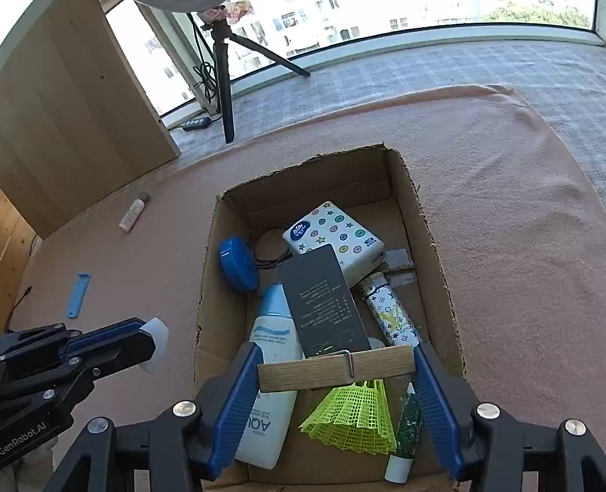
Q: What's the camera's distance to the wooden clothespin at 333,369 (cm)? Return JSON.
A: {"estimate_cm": 11.0}
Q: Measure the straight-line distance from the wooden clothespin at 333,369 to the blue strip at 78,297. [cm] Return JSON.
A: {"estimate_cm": 48.6}
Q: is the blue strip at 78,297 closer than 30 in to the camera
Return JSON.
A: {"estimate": true}
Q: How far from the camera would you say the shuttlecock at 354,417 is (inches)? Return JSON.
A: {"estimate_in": 6.1}
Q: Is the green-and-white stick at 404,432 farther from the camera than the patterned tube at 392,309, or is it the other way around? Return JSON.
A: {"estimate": "patterned tube"}
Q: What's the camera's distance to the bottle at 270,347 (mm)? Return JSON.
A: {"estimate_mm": 217}
